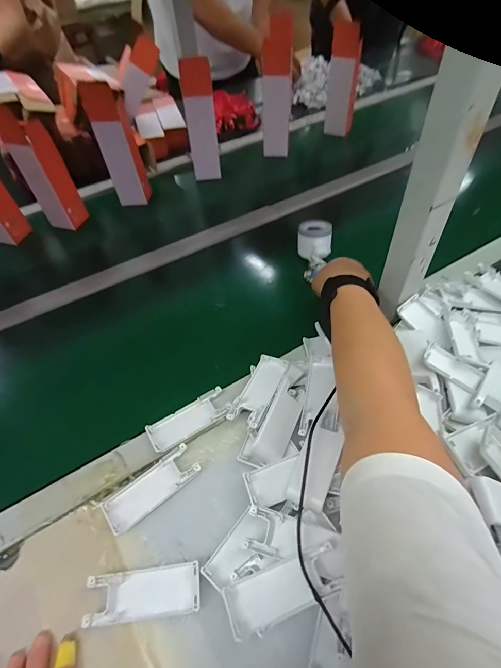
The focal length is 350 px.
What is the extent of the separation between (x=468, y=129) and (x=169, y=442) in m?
0.452

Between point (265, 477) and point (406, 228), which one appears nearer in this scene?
point (265, 477)

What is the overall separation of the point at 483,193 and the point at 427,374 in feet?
5.918

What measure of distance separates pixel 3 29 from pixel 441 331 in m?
1.256

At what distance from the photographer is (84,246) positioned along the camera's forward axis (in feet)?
2.636

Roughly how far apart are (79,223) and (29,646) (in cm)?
68.9

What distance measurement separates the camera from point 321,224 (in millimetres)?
612

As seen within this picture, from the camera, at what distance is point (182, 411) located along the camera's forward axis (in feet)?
1.499

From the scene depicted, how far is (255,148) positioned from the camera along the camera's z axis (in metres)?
0.898

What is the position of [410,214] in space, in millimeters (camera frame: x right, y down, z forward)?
(185, -139, 405)

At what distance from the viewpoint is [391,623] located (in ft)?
0.538

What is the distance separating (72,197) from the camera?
2.362 ft

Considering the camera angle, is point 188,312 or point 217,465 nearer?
point 217,465

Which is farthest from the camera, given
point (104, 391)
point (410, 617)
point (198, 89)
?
point (104, 391)

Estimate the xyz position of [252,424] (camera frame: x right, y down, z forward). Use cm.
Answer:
(0.2, 10.4, 40.0)

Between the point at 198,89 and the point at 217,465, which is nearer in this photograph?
the point at 217,465

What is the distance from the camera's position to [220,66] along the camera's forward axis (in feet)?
3.858

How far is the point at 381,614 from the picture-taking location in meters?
0.169

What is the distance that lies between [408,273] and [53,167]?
2.166 feet

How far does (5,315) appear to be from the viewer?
584 mm

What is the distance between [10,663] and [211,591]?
0.605 feet

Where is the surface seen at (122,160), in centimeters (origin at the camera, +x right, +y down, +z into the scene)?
(-26.1, -35.3, 71.3)

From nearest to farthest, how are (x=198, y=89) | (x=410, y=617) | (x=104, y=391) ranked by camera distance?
(x=410, y=617)
(x=198, y=89)
(x=104, y=391)
